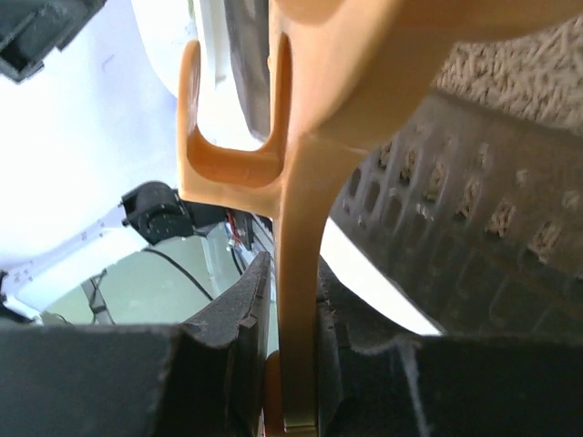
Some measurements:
(1) Depth reading at the box wall at 456,228?
Solution: 3.6 in.
(2) Depth reading at pixel 528,38?
Solution: 4.2 in.
(3) Depth reading at pixel 56,181?
Solution: 29.3 in.
(4) Depth reading at the handle at 301,299?
Solution: 3.4 in.
(5) Depth reading at pixel 300,139?
Solution: 2.6 in.
(6) Depth reading at pixel 44,413?
Solution: 1.2 in.
(7) Checking: how far is pixel 281,214 from my camera right now?
Solution: 3.1 in.
